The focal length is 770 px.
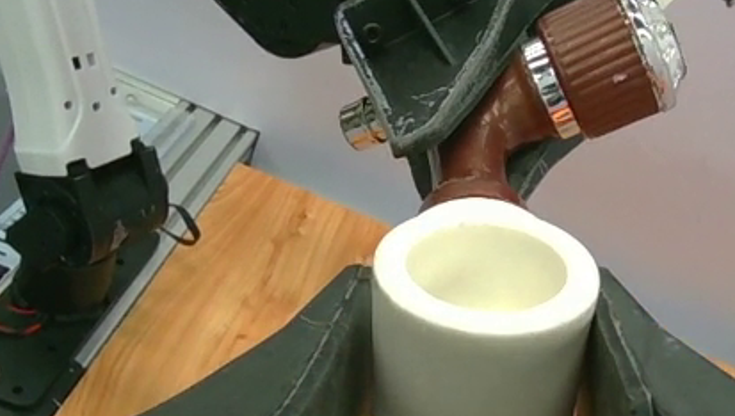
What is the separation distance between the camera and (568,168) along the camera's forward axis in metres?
0.80

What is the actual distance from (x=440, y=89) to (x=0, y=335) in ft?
1.58

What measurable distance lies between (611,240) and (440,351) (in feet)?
2.54

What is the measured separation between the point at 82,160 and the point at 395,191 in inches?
16.55

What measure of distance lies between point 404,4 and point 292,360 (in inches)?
6.29

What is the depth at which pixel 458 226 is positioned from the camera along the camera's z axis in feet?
0.41

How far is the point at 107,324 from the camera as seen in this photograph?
619mm

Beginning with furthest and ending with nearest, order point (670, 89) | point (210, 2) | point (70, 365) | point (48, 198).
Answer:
point (210, 2) > point (70, 365) > point (48, 198) > point (670, 89)

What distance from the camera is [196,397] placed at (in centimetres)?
8.9

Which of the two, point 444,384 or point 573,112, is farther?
point 573,112

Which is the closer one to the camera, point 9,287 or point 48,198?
point 48,198

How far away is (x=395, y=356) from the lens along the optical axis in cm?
11.4

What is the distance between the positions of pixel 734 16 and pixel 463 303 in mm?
663

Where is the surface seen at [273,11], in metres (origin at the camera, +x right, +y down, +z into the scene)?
(-0.041, -0.089, 0.355)

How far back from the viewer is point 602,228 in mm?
826

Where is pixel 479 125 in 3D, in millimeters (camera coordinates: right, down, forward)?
(30, -22, 197)

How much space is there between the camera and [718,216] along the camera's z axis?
786mm

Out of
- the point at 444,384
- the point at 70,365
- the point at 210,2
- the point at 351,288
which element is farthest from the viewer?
the point at 210,2

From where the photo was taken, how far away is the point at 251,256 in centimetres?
72.6

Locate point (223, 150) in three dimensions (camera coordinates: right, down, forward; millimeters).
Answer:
(-147, -61, 829)

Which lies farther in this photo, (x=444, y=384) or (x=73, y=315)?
(x=73, y=315)

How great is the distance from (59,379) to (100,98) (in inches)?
8.00

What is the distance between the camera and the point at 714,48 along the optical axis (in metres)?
0.69
